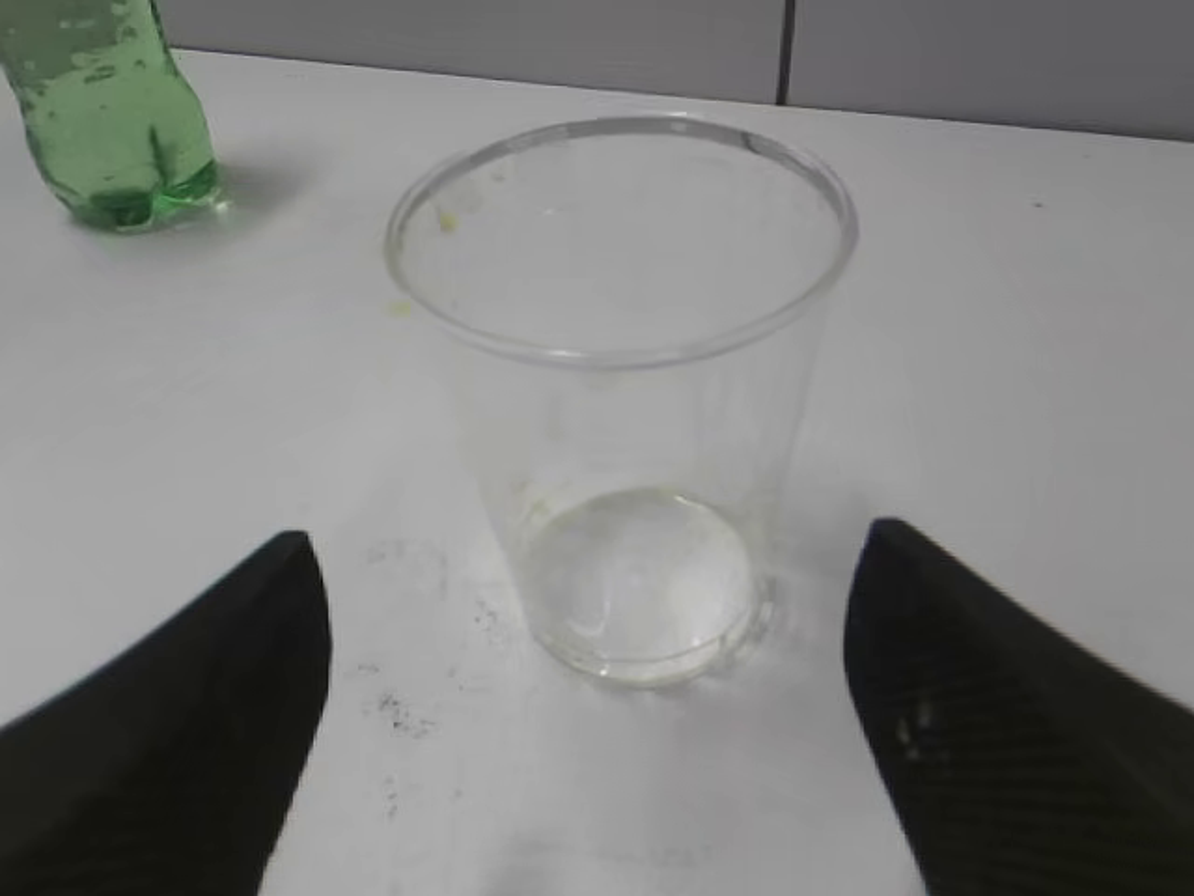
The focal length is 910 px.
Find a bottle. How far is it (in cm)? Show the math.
Location: (109, 107)
Edges: (27, 129), (181, 76)
Apparent size = √((181 − 27)² + (129 − 76)²) = 163 px
Real size ≈ 5.4 cm
Distance from the camera = focal length × real size ÷ apparent size = 910 × 5.4 ÷ 163 = 30.1 cm
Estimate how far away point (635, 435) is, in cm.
13.7
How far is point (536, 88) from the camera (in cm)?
40.9
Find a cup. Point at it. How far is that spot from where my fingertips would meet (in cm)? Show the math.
Where the fingertips would meet: at (592, 606), depth ≈ 12.1 cm
Cup: at (627, 275), depth ≈ 20.4 cm
Ahead = object depth − fingertip depth = 20.4 − 12.1 = 8.3 cm
Right of the fingertips ≈ 0.7 cm
Down from the fingertips ≈ -5.6 cm
Total distance = √(ahead² + right² + down²) = √(8.3² + 0.7² + (-5.6)²) = 10.0 cm
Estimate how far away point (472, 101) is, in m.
0.404
